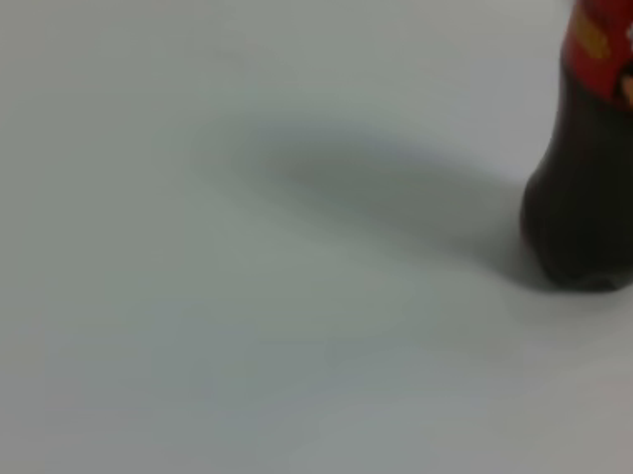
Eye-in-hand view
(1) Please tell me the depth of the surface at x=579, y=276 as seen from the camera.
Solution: 41.8 cm.
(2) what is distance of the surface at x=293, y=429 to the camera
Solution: 38.4 cm.
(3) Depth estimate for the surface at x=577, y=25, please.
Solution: 34.1 cm.
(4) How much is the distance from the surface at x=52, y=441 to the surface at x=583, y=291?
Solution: 22.5 cm.
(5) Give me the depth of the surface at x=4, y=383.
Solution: 39.3 cm.
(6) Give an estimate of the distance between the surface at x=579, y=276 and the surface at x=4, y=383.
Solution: 23.5 cm.
